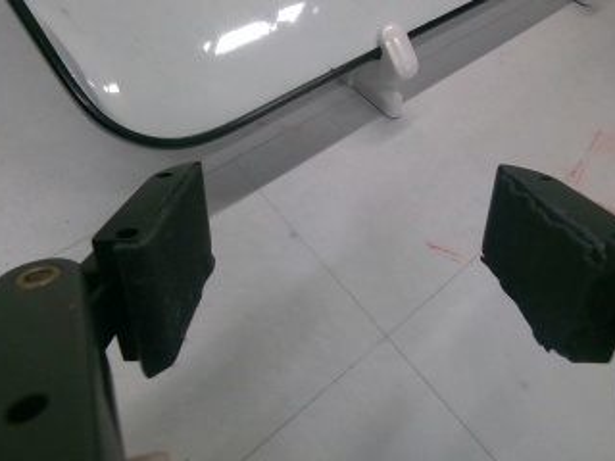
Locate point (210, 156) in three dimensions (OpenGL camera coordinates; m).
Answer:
(-0.040, 0.031, -0.174)

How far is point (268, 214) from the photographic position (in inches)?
6.37

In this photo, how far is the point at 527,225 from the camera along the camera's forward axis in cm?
8.7

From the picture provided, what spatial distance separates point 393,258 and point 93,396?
0.118m

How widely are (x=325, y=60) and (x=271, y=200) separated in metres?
0.057

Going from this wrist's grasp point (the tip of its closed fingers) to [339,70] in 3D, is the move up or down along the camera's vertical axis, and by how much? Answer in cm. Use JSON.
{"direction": "up", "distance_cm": 5.7}

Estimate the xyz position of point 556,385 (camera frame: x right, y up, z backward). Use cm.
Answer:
(8.4, -5.2, -13.6)

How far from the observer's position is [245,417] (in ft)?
0.410

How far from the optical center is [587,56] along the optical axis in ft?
0.745

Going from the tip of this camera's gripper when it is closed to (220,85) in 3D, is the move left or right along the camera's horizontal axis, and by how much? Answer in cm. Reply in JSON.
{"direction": "left", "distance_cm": 3.8}

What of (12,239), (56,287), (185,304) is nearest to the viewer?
(56,287)

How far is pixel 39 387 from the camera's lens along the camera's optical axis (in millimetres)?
55

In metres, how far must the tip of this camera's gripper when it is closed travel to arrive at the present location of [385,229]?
0.059

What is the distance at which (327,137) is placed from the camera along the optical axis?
0.184 meters

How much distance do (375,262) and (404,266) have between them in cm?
1.1

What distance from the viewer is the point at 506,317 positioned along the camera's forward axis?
147mm

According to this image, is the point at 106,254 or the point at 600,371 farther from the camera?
the point at 600,371

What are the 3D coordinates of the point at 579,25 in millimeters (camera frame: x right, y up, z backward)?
(162, 122, -241)

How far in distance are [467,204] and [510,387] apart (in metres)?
0.072

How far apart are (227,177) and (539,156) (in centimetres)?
14.0

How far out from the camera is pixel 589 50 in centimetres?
23.0

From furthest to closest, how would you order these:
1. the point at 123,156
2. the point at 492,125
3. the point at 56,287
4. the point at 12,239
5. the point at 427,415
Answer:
the point at 492,125 > the point at 123,156 > the point at 12,239 > the point at 427,415 > the point at 56,287

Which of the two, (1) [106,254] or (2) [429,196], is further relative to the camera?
(2) [429,196]

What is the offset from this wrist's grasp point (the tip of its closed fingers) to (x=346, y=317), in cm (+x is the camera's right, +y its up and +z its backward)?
(0.5, -3.5, -3.6)

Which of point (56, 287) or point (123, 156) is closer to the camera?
point (56, 287)

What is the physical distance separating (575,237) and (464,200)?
100mm

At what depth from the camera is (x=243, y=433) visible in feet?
0.403
